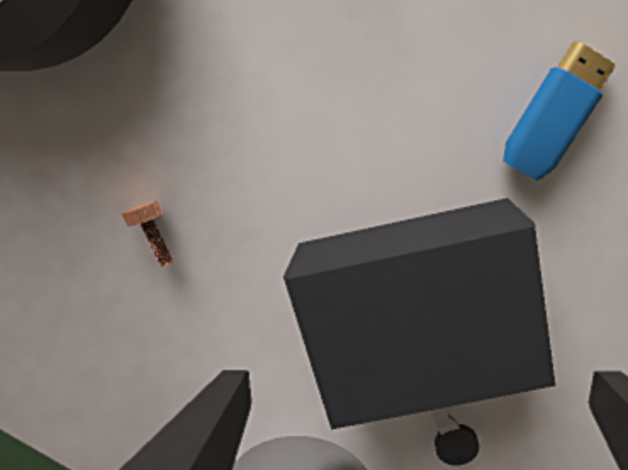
In this picture, how far from the camera is the bolt seen at x=150, y=228?
17 cm

How far into the scene is the box seen at x=423, y=313, counting from the camera?
14 cm

the key seen at x=454, y=440 or the plug seen at x=557, y=111 nearer to camera
the plug

Which one's further back, the point at x=2, y=67 or the point at x=5, y=280?
the point at x=5, y=280

Could you estimate how far the point at x=162, y=150 is from the camera?
17 cm

Can you estimate how far the point at x=162, y=150 is from the point at x=5, y=280?
8 cm

Which of the point at x=499, y=372 and the point at x=123, y=306 is the camera farther from?
the point at x=123, y=306

ok so the point at x=328, y=148 and the point at x=87, y=386, which one is further away from the camera in this shot
the point at x=87, y=386

